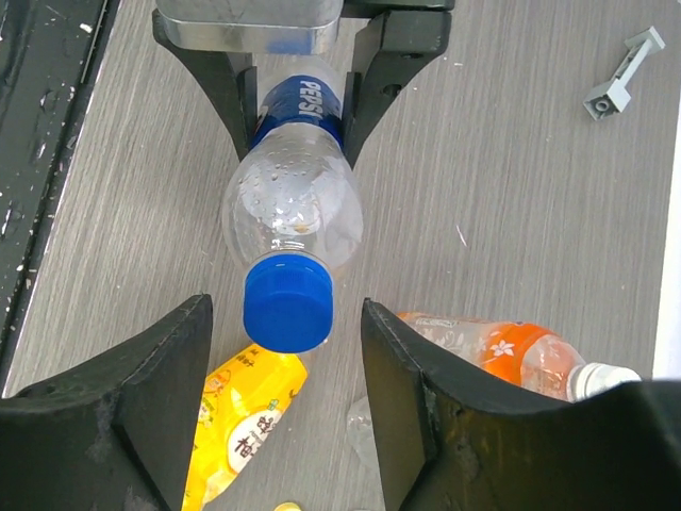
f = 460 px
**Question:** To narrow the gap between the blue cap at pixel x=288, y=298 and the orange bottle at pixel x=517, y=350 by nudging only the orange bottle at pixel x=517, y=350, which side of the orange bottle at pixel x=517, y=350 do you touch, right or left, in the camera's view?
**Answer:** Right

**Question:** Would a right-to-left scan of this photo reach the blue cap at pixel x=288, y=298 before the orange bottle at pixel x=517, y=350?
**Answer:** No

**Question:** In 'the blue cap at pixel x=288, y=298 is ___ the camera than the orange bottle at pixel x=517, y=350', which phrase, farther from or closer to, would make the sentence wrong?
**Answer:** Farther from

